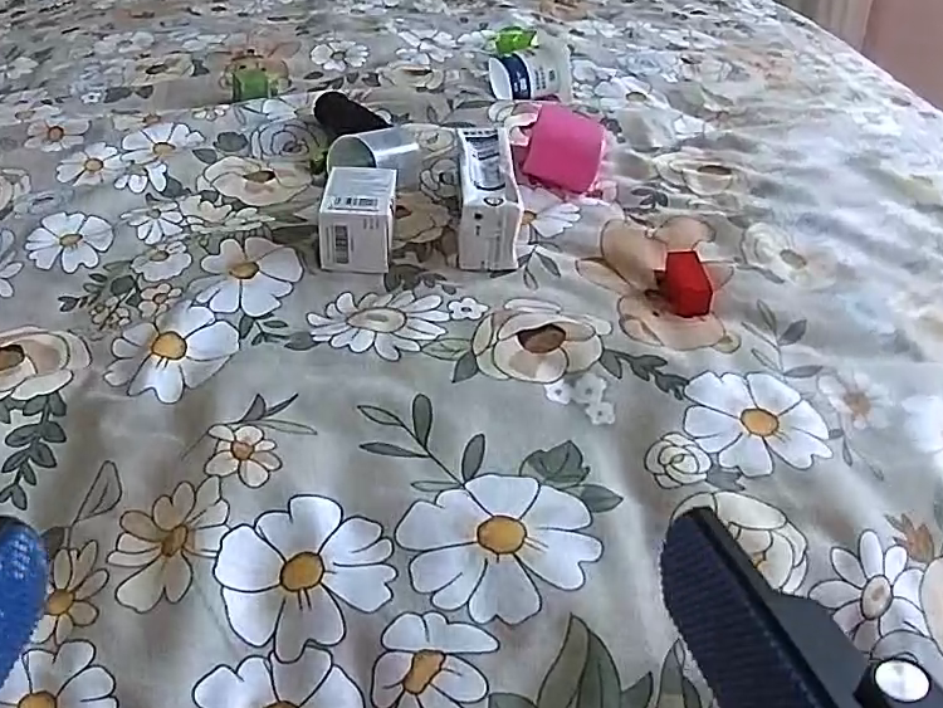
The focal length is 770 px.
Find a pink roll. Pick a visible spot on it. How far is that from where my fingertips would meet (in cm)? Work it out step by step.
Where the fingertips would meet: pixel (358, 510), depth ≈ 13.1 cm
Pink roll: pixel (560, 150), depth ≈ 55.0 cm
Forward = object depth - fingertip depth = 55.0 - 13.1 = 41.9 cm
Right of the fingertips ≈ 14.9 cm
Down from the fingertips ≈ -15.4 cm
Distance = √(forward² + right² + down²) = √(41.9² + 14.9² + (-15.4)²) = 47.1 cm
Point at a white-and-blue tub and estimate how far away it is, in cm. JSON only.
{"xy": [526, 66], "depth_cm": 65.6}
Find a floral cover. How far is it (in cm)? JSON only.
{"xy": [351, 428], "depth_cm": 35.9}
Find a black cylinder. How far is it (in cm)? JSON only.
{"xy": [347, 113], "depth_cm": 61.3}
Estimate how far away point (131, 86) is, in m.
0.754
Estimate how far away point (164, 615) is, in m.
0.274
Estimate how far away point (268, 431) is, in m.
0.356
